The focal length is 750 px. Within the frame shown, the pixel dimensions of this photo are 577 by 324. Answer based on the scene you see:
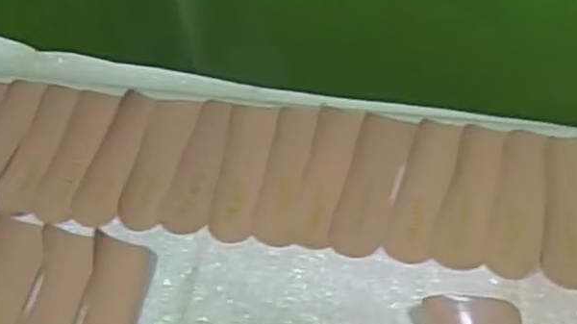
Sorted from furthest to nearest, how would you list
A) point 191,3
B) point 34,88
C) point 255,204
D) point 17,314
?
point 191,3 → point 34,88 → point 255,204 → point 17,314

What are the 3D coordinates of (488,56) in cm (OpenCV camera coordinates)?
(30.4, -16.2, 118.0)

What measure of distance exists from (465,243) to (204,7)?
90.1 cm

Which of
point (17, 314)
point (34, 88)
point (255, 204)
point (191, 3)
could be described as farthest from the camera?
point (191, 3)

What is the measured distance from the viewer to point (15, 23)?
1.223 meters

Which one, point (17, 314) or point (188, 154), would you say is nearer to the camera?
point (17, 314)

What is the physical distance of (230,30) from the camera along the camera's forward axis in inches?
54.99

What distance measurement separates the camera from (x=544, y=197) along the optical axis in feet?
2.150

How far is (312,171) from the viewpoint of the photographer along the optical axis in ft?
2.211

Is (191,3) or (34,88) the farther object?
(191,3)

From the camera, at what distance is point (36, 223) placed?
0.648m

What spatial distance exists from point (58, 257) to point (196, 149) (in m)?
0.158

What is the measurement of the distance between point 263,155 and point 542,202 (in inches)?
9.56

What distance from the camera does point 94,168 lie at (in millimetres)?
689

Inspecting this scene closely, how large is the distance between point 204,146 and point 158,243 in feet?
0.352

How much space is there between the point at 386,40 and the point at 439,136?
23.02 inches

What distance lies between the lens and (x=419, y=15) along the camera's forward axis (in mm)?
1203

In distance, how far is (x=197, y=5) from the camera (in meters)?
1.410

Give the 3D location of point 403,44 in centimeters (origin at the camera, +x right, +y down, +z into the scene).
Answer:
(18.5, -19.0, 123.7)

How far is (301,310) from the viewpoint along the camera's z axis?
1.986ft

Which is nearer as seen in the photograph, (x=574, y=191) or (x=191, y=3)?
(x=574, y=191)

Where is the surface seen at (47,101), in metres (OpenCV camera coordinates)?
(-0.236, -0.059, 0.724)

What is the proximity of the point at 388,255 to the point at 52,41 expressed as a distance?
34.53 inches
